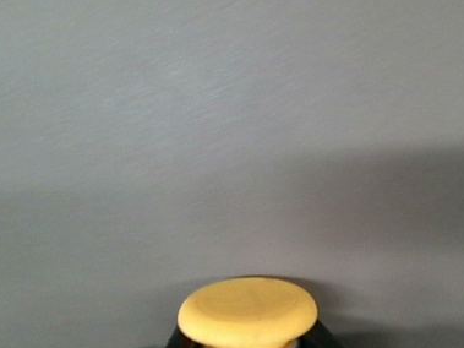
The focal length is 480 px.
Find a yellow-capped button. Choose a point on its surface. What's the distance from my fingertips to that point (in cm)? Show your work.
Where the fingertips would meet: pixel (257, 328), depth ≈ 16.4 cm
Yellow-capped button: pixel (247, 316), depth ≈ 12.9 cm
Forward = object depth - fingertip depth = 12.9 - 16.4 = -3.5 cm
Right of the fingertips ≈ 0.0 cm
Down from the fingertips ≈ -1.6 cm
Total distance = sqrt(forward^2 + right^2 + down^2) = sqrt((-3.5)^2 + 0.0^2 + (-1.6)^2) = 3.8 cm
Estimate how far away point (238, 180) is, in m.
0.15
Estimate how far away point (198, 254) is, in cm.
15.7
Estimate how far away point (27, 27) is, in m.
0.16
